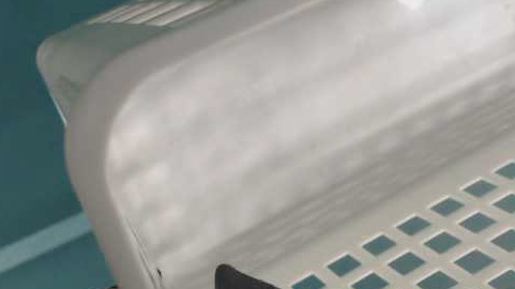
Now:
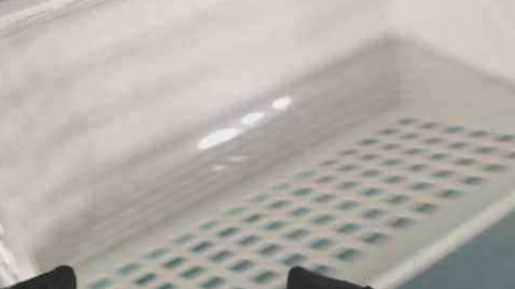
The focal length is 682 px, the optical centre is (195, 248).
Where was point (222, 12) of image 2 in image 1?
out of view
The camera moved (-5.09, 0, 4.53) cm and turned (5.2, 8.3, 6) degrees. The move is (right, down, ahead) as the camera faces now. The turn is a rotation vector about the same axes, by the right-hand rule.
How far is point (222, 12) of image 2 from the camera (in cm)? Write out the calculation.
In image 1: out of view, so can't triangulate
Depth ≈ 33.1 cm
